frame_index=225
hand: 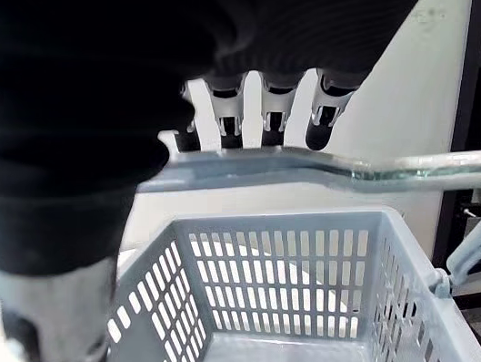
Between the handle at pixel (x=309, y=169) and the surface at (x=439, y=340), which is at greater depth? surface at (x=439, y=340)
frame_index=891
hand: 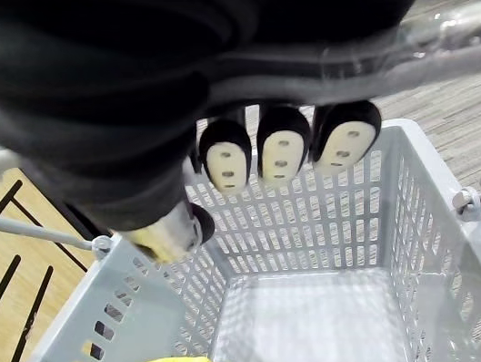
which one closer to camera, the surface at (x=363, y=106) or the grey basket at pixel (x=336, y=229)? surface at (x=363, y=106)
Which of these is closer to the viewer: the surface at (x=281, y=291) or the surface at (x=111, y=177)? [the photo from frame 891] surface at (x=111, y=177)
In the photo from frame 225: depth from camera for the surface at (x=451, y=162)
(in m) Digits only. 0.104
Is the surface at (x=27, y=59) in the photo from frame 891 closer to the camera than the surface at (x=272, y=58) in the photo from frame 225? Yes
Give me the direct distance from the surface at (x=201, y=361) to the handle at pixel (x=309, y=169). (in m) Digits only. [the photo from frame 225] 0.359
